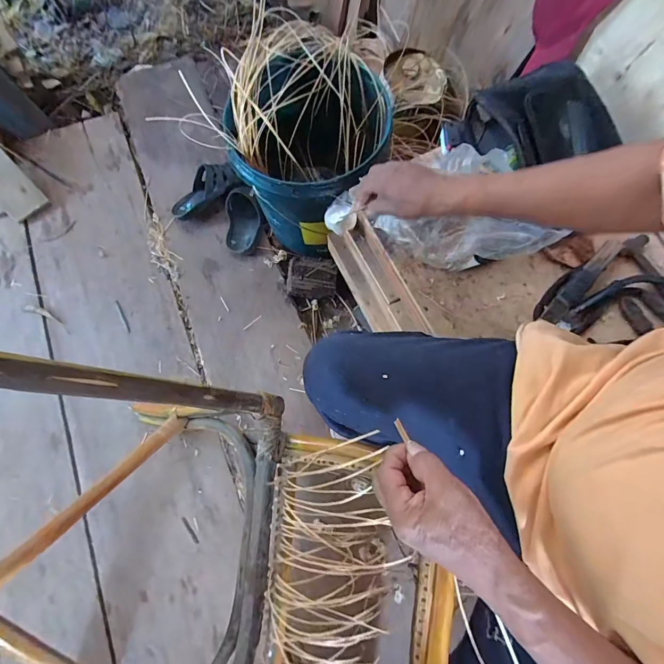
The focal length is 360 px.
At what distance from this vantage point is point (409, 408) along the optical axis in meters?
0.42

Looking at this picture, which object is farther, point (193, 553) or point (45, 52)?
point (45, 52)

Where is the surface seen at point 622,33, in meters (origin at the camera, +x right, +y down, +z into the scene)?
(0.446, -0.460, 0.557)

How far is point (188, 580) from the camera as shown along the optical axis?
717mm

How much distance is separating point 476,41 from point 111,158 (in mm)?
975

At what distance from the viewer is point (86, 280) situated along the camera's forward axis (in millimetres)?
883

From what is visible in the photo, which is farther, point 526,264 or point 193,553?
point 193,553

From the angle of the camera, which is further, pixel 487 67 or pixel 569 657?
pixel 487 67

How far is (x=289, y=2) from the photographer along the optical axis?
4.468 feet

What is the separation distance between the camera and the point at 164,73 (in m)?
1.06

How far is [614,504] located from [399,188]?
1.196 ft

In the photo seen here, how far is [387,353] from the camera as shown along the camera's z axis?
43.5cm

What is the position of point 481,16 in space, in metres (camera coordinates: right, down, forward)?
(0.330, -0.698, 0.789)

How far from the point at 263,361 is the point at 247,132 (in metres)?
0.47

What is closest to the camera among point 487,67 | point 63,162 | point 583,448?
point 583,448

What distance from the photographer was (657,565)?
249 mm

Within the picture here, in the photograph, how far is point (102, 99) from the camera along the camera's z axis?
4.091 ft

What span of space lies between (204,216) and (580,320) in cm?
84.6

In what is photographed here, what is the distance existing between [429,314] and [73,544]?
0.84 metres

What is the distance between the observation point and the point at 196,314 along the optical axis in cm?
86.8

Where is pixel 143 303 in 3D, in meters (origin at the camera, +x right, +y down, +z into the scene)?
(-0.466, -0.071, 0.871)

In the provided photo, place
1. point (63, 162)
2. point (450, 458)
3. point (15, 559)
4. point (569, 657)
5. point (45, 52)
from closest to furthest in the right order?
point (569, 657) → point (450, 458) → point (15, 559) → point (63, 162) → point (45, 52)

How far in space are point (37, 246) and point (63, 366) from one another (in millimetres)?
808
